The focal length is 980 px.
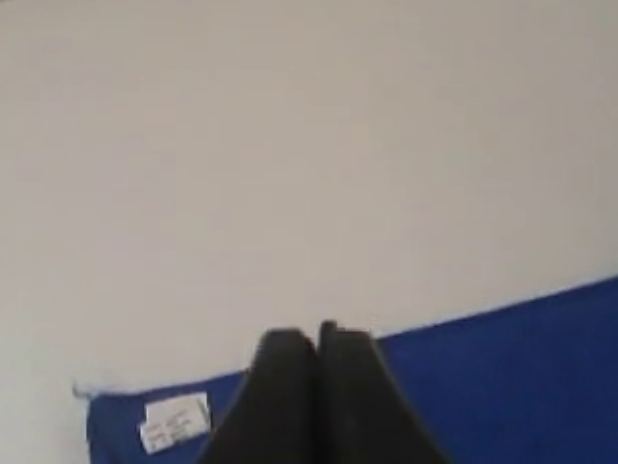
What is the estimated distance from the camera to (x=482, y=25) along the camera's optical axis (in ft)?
1.625

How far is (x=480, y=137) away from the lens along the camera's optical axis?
461mm

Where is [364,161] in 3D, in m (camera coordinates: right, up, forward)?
(0.026, 0.033, 0.462)

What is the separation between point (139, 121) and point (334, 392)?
0.406m

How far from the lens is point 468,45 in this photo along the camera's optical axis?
0.490 metres

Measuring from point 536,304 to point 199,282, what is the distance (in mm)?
145

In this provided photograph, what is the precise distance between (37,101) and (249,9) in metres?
0.121

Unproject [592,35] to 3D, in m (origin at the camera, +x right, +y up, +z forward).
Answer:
(0.141, 0.097, 0.484)

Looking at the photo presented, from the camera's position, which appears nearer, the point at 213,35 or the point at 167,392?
the point at 167,392

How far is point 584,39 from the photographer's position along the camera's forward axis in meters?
0.483

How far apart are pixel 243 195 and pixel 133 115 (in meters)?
0.078

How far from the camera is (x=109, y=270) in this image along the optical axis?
450mm

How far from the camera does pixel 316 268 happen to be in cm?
43.8

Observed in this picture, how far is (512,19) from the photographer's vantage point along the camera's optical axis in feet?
1.625

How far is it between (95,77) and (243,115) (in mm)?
86

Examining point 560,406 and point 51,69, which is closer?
point 560,406

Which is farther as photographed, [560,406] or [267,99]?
[267,99]

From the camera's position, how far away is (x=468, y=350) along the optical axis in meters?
0.407

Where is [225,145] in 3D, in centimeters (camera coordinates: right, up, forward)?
(-4.0, 4.2, 47.6)

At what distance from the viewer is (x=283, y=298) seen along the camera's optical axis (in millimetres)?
433

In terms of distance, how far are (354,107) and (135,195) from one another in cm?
11.4
